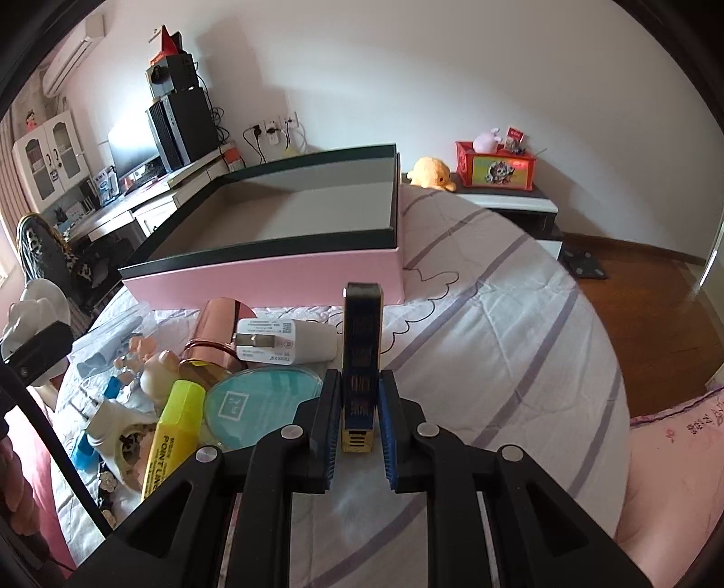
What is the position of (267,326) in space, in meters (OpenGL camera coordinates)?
(-0.045, -0.008, -0.137)

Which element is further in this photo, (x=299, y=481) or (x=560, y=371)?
(x=560, y=371)

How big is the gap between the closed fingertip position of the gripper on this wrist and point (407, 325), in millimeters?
64

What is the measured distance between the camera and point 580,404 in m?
0.113

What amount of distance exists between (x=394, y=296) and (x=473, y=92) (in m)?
1.277

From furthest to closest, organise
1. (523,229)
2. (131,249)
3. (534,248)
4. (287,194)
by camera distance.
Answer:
(131,249)
(523,229)
(287,194)
(534,248)

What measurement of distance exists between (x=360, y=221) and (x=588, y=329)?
0.234 metres

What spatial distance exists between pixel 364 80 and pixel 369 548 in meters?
1.388

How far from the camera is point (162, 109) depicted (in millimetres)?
731

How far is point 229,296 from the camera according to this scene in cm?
21.2

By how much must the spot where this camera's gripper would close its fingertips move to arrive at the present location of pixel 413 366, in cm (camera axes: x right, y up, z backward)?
(3.1, 0.4, -2.7)

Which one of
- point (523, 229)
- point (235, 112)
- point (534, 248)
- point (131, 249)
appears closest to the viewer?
point (534, 248)

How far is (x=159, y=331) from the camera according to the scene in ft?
0.716

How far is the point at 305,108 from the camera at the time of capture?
1037mm

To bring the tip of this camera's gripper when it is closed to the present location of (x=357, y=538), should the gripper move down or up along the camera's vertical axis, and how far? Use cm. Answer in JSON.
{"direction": "down", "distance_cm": 6.6}

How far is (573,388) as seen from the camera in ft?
0.397

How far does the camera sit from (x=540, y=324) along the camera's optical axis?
15.7 cm

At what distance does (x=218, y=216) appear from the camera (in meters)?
0.367

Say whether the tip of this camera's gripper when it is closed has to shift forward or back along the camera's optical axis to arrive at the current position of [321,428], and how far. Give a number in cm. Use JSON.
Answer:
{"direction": "back", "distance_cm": 4.9}

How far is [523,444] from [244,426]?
0.138 meters

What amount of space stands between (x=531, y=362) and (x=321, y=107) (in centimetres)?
133.8

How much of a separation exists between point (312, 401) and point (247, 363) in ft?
0.222

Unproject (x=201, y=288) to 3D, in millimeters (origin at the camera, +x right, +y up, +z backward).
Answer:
(-131, 18, -210)

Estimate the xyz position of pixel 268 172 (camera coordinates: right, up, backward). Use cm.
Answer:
(-12.9, 20.1, -35.7)

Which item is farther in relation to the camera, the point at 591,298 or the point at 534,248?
the point at 591,298

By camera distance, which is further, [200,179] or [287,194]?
[200,179]

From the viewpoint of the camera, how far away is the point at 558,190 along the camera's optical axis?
110.3 centimetres
